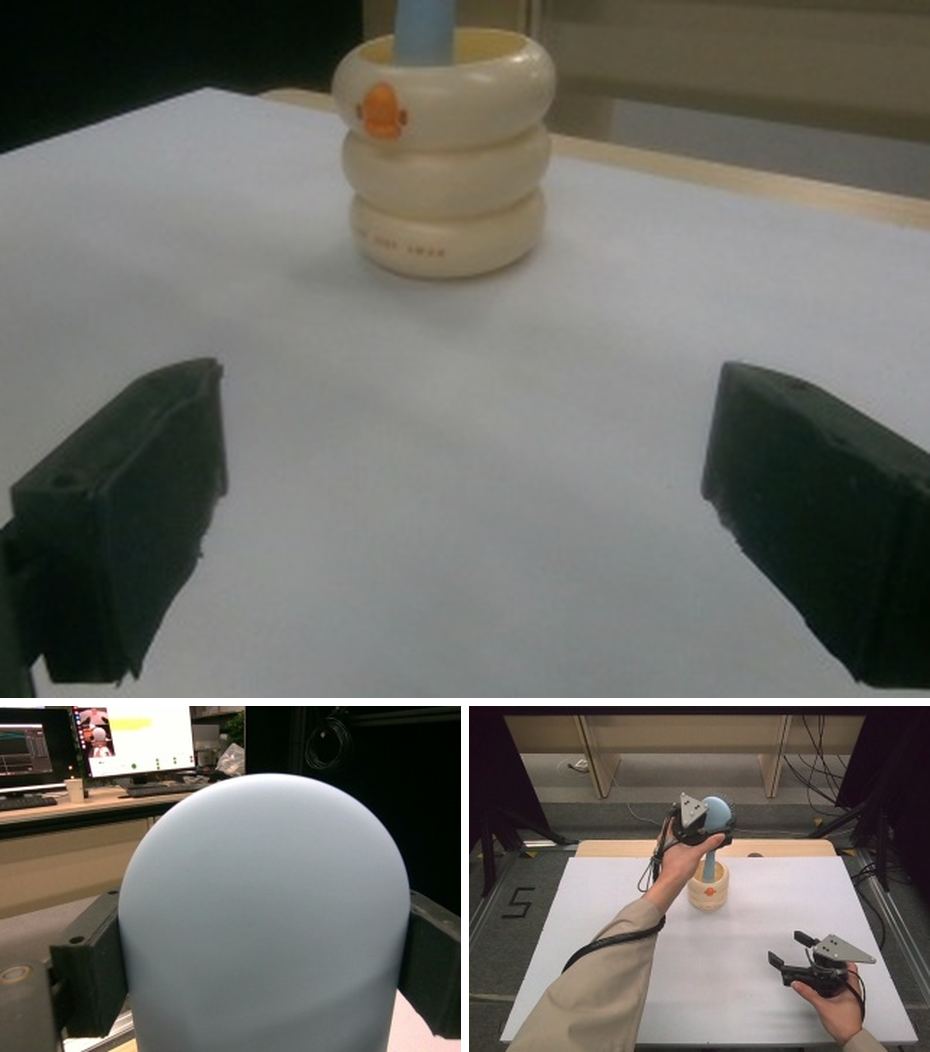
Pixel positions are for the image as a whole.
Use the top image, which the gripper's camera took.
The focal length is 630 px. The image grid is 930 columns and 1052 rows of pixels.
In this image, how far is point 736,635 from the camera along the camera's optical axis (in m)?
0.18

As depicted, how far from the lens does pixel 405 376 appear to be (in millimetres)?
260

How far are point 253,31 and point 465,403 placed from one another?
2.947 feet

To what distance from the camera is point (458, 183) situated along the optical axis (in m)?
0.28

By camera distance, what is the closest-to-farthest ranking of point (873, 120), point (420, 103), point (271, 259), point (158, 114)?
point (420, 103) < point (271, 259) < point (158, 114) < point (873, 120)

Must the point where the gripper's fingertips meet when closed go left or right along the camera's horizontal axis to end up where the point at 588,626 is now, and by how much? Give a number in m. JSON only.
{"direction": "right", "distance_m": 0.035}

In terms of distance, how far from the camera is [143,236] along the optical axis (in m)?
0.36

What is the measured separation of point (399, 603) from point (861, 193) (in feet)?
1.41

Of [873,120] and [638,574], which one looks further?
[873,120]

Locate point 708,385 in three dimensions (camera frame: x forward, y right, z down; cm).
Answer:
(25.8, 9.5, 1.4)

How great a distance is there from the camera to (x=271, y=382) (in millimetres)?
256

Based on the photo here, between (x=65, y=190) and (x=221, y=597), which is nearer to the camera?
(x=221, y=597)

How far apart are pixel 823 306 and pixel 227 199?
33.9 centimetres

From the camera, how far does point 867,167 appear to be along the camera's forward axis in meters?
1.47

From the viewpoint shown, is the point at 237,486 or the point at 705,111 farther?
the point at 705,111

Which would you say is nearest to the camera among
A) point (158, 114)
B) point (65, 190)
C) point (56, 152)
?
point (65, 190)

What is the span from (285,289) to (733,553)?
0.23m

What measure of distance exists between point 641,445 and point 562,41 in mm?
1674

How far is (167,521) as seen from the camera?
7.3 cm

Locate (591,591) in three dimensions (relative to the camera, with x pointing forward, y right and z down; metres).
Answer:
(0.185, 0.036, 0.070)

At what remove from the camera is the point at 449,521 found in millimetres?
203

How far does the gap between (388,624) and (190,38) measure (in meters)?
0.88

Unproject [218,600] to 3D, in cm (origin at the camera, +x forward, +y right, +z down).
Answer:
(17.9, -7.2, 7.4)

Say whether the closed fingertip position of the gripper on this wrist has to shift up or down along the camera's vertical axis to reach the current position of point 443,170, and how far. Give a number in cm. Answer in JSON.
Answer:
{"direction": "up", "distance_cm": 8.6}

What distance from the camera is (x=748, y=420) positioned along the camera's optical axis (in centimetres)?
9.0

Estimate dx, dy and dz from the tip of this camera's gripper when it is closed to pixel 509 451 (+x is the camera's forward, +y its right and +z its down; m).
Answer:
(0.115, 0.017, 0.030)

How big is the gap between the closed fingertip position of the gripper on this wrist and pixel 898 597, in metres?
0.07
